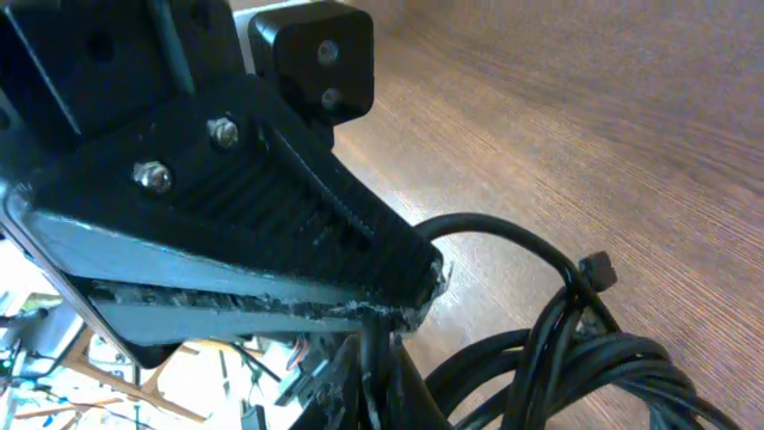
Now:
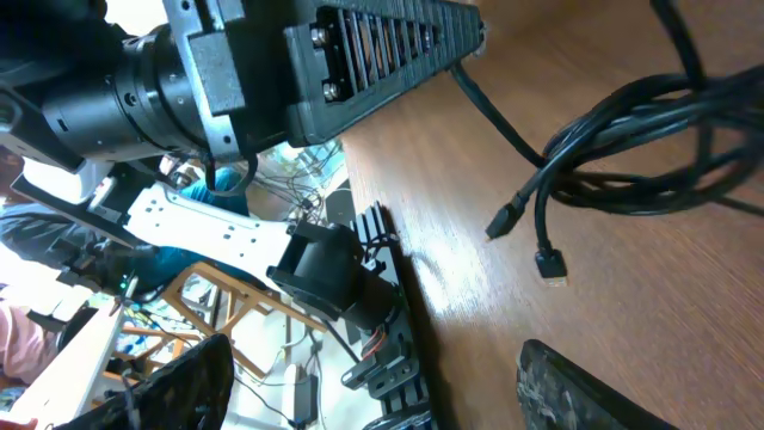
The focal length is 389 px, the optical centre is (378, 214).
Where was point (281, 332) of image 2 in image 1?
[217, 369]
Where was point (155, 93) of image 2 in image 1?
moved
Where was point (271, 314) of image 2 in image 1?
[202, 352]
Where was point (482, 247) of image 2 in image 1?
hidden
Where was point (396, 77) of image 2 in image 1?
moved
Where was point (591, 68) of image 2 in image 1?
[456, 52]
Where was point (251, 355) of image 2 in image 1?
[187, 402]
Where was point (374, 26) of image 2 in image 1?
moved
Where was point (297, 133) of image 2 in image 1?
moved
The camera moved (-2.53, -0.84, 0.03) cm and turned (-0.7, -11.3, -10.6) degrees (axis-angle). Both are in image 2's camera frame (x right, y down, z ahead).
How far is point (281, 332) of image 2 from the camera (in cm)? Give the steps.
Match in image 1: (217, 369)
Lens distortion: small
Corrected for the turn = (217, 369) rotated by (0.7, 11.3, 10.6) degrees = (278, 331)
Disparity in x = 278 − 281 = -3 px, too small to triangulate
Depth by eye ≈ 218.3 cm
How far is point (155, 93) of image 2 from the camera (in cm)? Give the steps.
Match in image 1: it moved, so can't triangulate
Depth by eye ≈ 16.6 cm
